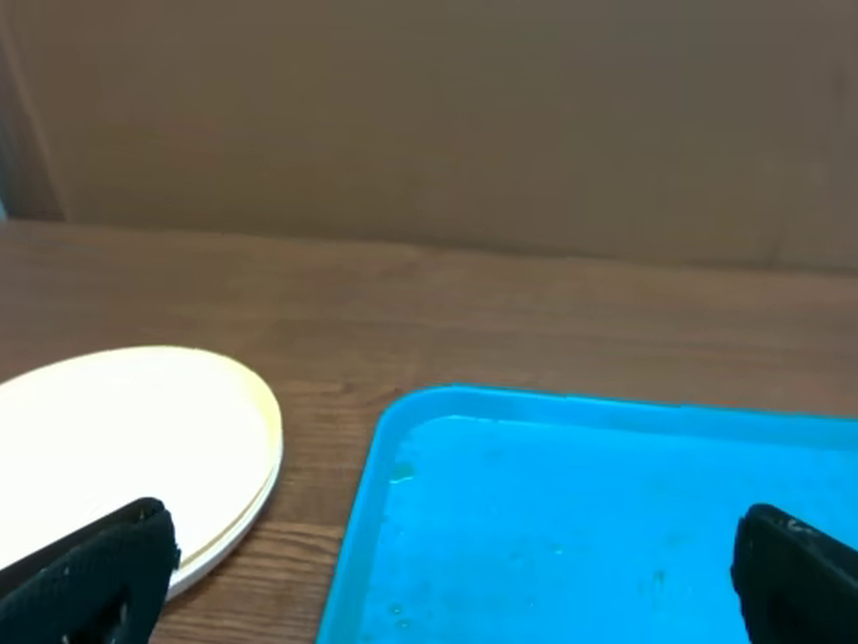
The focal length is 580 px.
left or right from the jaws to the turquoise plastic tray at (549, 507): Right
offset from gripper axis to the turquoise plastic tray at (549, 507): Right 0.051 m; down 0.154 m
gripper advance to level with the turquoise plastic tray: 0.167 m
